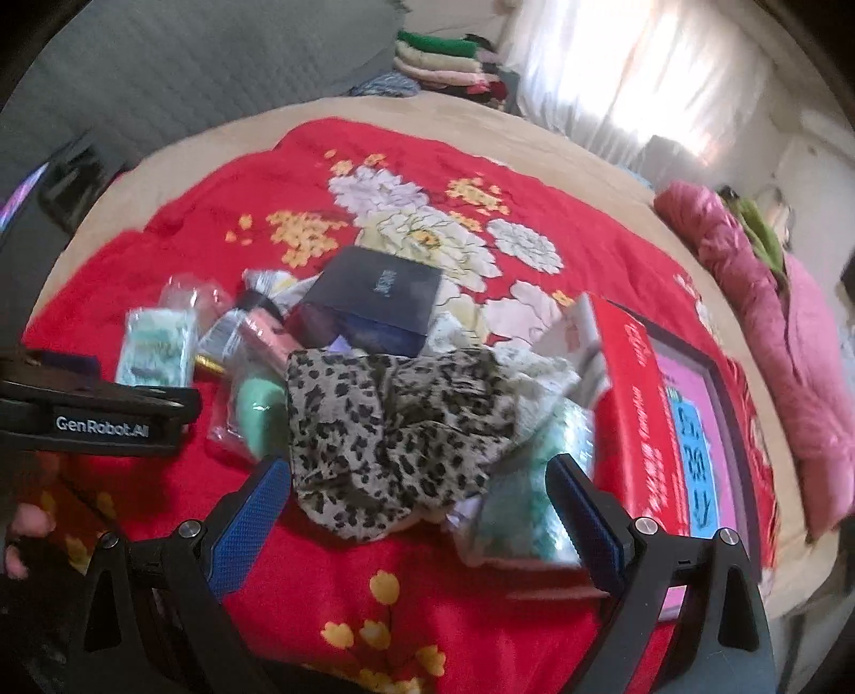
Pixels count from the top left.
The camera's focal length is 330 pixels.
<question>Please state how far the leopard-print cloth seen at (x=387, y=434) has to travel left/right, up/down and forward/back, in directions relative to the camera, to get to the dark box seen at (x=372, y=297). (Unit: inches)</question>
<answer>Left 0.5 inches, then up 2.7 inches, then forward 1.8 inches.</answer>
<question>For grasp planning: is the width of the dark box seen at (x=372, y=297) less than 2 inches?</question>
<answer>No.</answer>
